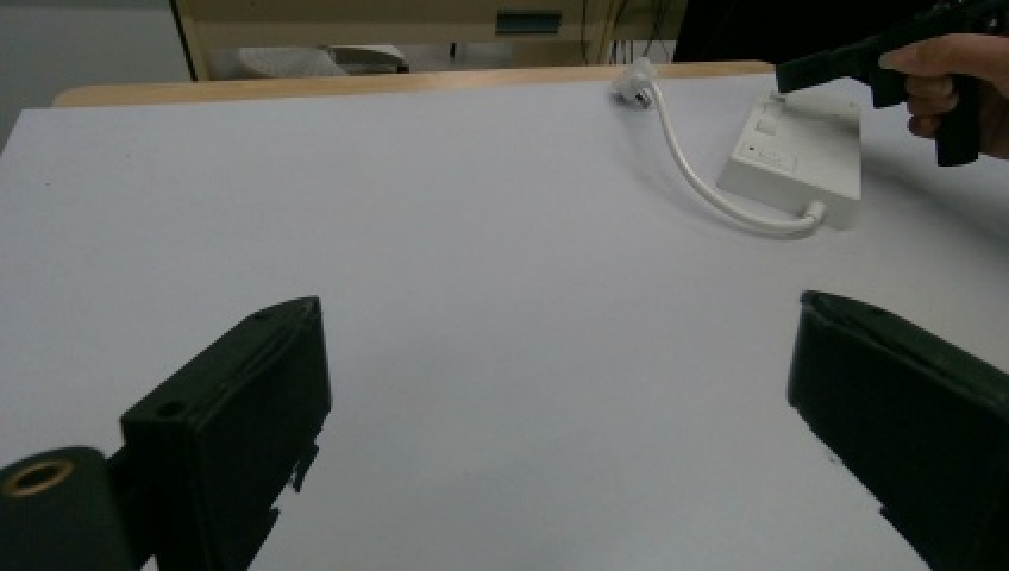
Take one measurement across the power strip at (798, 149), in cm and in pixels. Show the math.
Real size ≈ 8.3 cm
Edges: (743, 132), (859, 169)
Size in pixels = √((859 - 743)² + (169 - 132)²) = 122 px
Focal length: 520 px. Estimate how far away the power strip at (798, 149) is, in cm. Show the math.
Distance = focal length × real size / size in pixels = 520 × 8.3 / 122 = 35.4 cm
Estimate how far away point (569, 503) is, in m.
0.178
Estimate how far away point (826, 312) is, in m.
0.080
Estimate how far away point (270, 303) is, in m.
0.232
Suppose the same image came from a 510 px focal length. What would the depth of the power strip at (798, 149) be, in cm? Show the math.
Distance = focal length × real size / size in pixels = 510 × 8.3 / 122 = 34.7 cm
